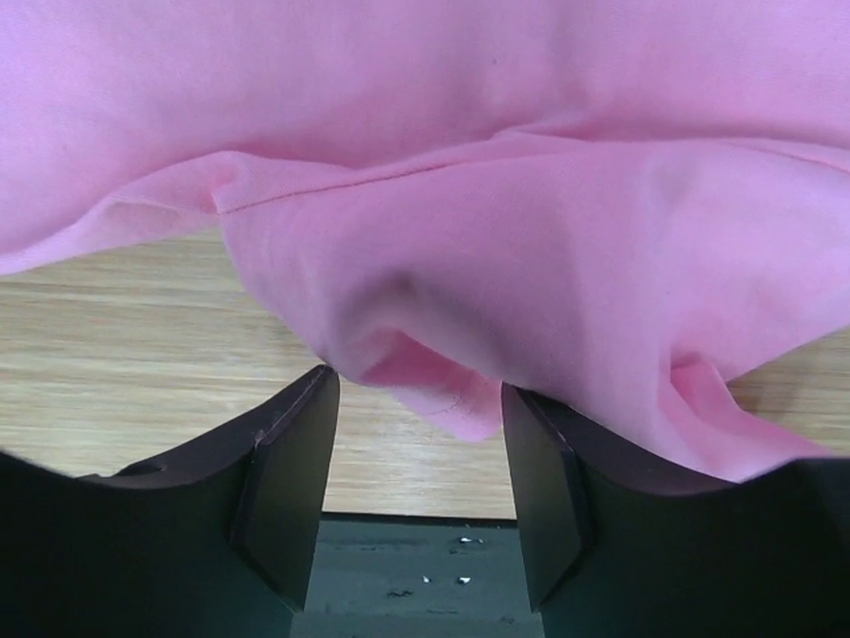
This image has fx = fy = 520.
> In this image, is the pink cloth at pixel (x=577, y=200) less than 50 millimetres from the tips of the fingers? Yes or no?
No.
